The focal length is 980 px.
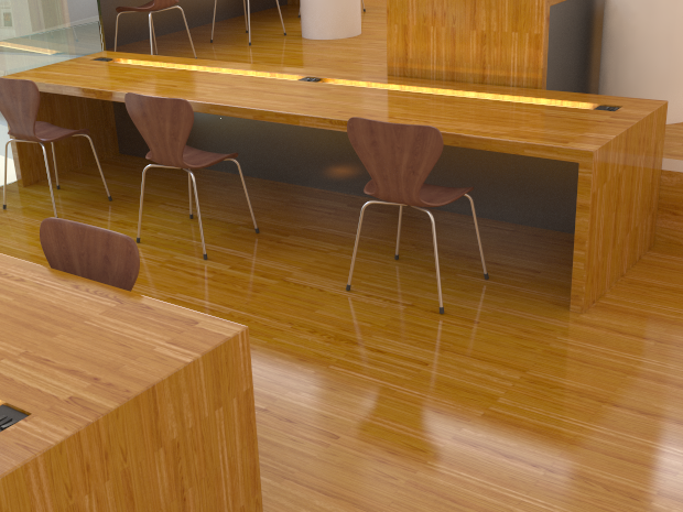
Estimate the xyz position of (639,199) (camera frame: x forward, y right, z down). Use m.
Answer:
(3.86, 1.14, -0.21)

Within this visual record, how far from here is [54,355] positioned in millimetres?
2087

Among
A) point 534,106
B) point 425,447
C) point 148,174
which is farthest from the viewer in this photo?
point 148,174

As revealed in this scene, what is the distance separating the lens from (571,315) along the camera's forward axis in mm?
3564

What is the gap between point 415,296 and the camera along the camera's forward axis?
3.75 metres

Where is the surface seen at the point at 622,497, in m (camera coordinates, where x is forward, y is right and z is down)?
(2.57, 0.72, 0.62)

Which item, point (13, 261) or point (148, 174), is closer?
point (13, 261)

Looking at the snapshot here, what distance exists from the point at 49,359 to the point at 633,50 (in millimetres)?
3188

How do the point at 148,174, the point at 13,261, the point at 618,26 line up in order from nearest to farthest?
1. the point at 13,261
2. the point at 618,26
3. the point at 148,174

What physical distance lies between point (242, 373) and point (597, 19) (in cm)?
310

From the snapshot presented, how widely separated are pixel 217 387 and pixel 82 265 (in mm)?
709

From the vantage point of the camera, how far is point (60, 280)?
247 centimetres

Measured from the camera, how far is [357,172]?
15.8 ft

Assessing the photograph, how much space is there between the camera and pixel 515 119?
376 cm

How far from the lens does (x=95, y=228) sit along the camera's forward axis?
101 inches

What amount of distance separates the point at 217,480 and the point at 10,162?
3585mm

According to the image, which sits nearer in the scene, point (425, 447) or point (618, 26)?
point (425, 447)

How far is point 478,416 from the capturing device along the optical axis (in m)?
2.95

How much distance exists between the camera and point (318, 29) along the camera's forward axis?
6876 mm

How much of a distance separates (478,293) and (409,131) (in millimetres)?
727

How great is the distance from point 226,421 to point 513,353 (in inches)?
54.9

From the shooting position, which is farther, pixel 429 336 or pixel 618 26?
pixel 618 26

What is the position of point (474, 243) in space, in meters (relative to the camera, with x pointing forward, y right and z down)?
(4.23, 0.56, -0.05)
